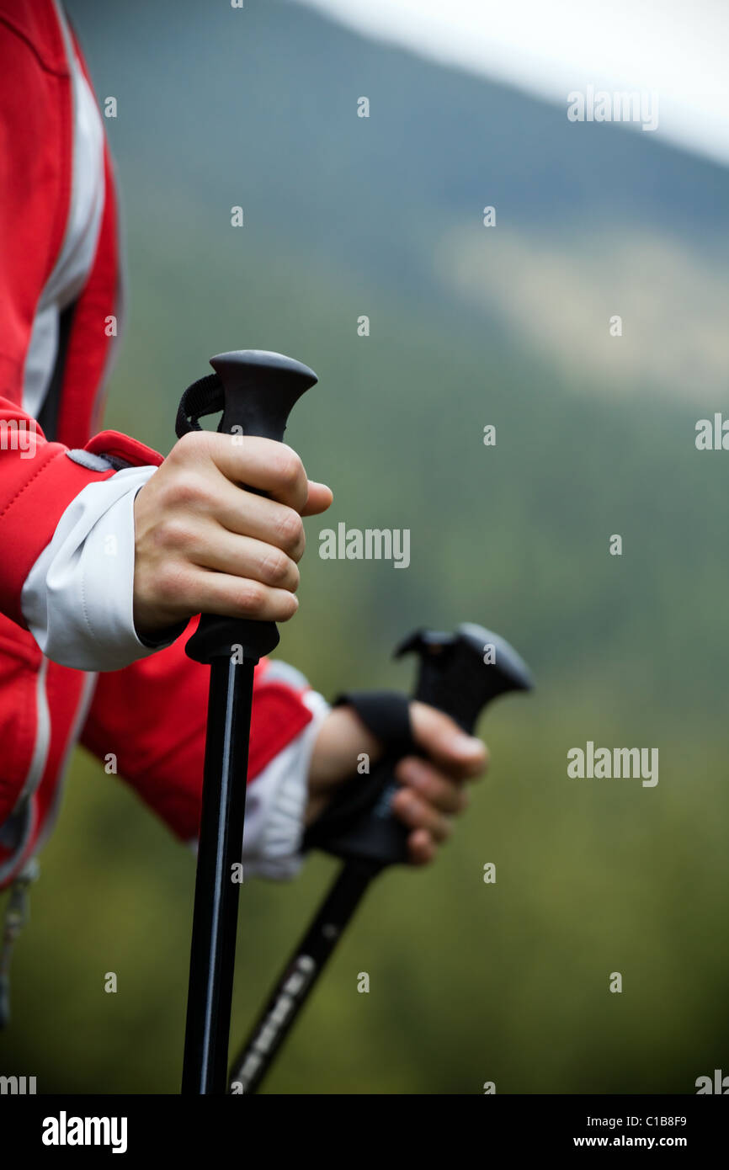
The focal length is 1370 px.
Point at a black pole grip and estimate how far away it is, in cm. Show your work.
Location: (243, 413)
Opposite edges: (227, 654), (251, 350)
Apparent size = √((251 − 227)² + (654 − 350)²) = 305 px
Actual size ≈ 12.8 cm
Distance = focal length × actual size ÷ apparent size = 1370 × 12.8 ÷ 305 = 57.5 cm
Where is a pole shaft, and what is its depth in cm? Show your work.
Location: (218, 876)
Opposite edges: (204, 1091), (228, 656)
Apparent size = √((228 − 204)² + (1091 − 656)²) = 436 px
Actual size ≈ 18.2 cm
Distance = focal length × actual size ÷ apparent size = 1370 × 18.2 ÷ 436 = 57.2 cm
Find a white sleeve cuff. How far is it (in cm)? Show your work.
Location: (92, 579)
Opposite edges: (75, 668), (117, 471)
Apparent size = √((117 − 75)² + (668 − 471)²) = 201 px
Actual size ≈ 8.2 cm
Distance = focal length × actual size ÷ apparent size = 1370 × 8.2 ÷ 201 = 55.9 cm
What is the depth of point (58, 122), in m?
0.706
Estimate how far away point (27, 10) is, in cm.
69.4
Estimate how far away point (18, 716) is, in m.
0.700
